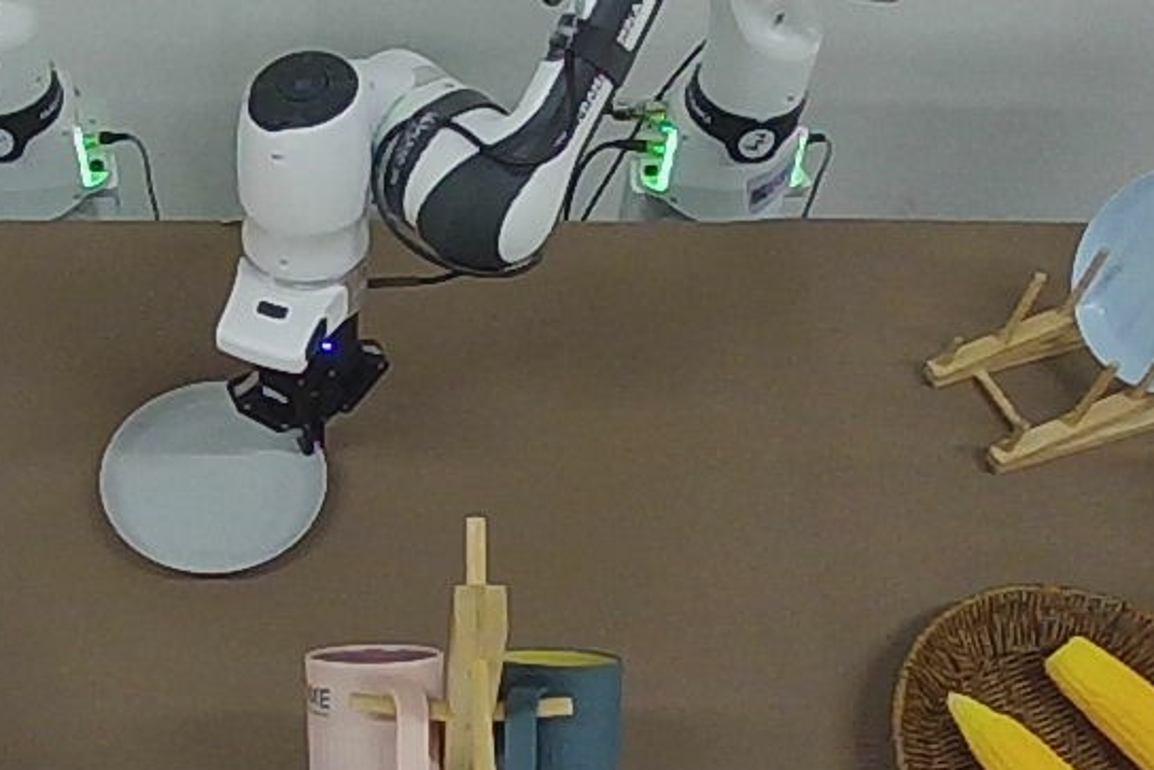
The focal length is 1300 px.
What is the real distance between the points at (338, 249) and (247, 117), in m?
0.108
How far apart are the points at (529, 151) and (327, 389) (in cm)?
28.1
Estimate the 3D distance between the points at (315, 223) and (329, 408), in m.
0.232
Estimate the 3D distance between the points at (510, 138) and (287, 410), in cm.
31.8
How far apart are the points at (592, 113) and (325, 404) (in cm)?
32.1
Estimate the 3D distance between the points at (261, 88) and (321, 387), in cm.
27.1
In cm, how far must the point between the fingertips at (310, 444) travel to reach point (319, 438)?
2.3
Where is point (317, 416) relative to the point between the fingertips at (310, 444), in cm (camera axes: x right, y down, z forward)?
0.7, -2.2, -3.5
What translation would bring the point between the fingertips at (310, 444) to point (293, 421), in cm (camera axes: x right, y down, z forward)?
-1.1, -1.8, -4.4
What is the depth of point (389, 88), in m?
0.843
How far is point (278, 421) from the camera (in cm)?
102.9
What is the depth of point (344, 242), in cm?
87.2
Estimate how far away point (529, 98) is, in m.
0.822
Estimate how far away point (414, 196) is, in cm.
84.6
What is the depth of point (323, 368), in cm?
96.1
